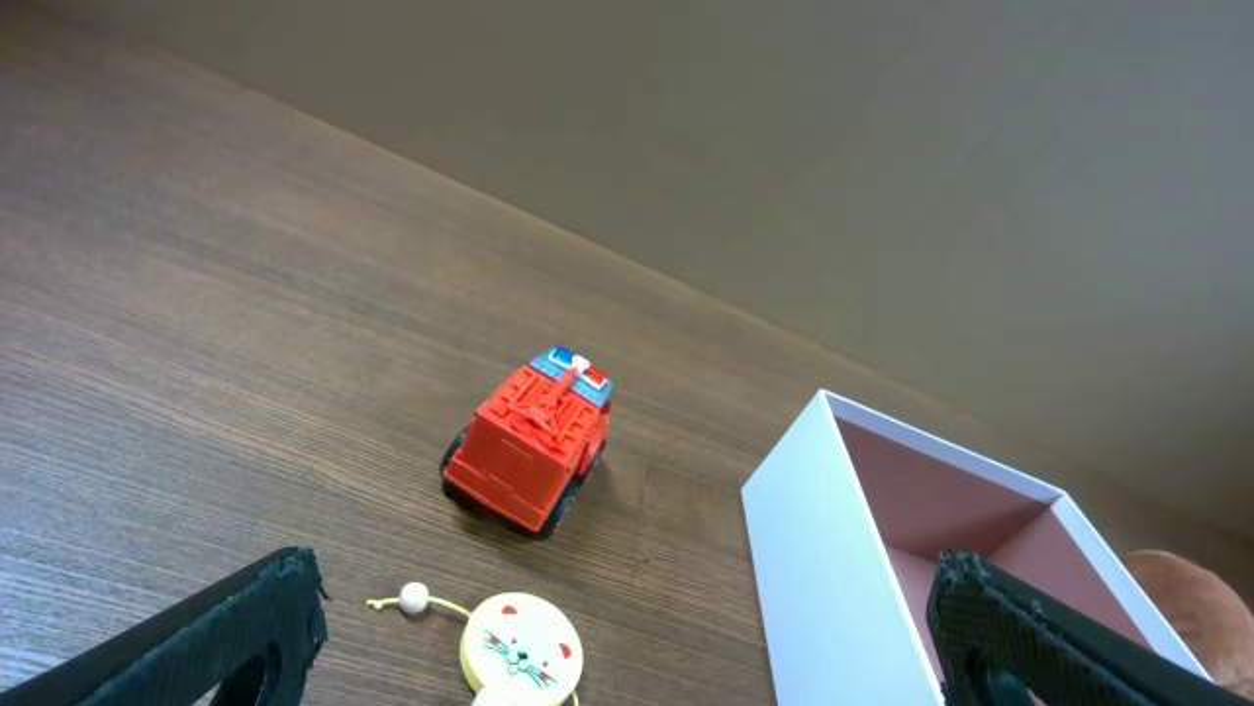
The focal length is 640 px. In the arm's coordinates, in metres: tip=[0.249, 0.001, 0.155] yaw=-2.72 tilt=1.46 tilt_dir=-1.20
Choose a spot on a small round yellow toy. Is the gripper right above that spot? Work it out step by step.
Small round yellow toy: at (520, 638)
Where the gripper would land: below the image
Gap right in the image ≈ 0.028 m
Gap up in the image ≈ 0.092 m
Image right, in the arm's axes = (cos(yaw), sin(yaw)) = (cos(-2.72), sin(-2.72)) = (-0.912, -0.409)
Image up, in the arm's axes = (-sin(yaw), cos(yaw)) = (0.409, -0.912)
Move = gap right · image right + gap up · image up = 0.028 · (-0.912, -0.409) + 0.092 · (0.409, -0.912) = (0.012, -0.095) m
Target = tip + move = (0.249, 0.001) + (0.012, -0.095) = (0.261, -0.094) m
Distance to move = √(0.012² + (-0.095)²) = 0.096 m
Lined up (within 0.02 m)? 0.096 ≥ 0.02, so no
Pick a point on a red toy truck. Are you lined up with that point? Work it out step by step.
Red toy truck: at (524, 453)
Where the gripper would land: below the image
Gap right in the image ≈ 0.004 m
Gap up in the image ≈ 0.141 m
Image right, in the arm's axes = (cos(yaw), sin(yaw)) = (cos(-2.72), sin(-2.72)) = (-0.912, -0.409)
Image up, in the arm's axes = (-sin(yaw), cos(yaw)) = (0.409, -0.912)
Move = gap right · image right + gap up · image up = 0.004 · (-0.912, -0.409) + 0.141 · (0.409, -0.912) = (0.054, -0.130) m
Target = tip + move = (0.249, 0.001) + (0.054, -0.130) = (0.303, -0.129) m
Distance to move = √(0.054² + (-0.130)²) = 0.141 m
Lined up (within 0.02 m)? 0.141 ≥ 0.02, so no
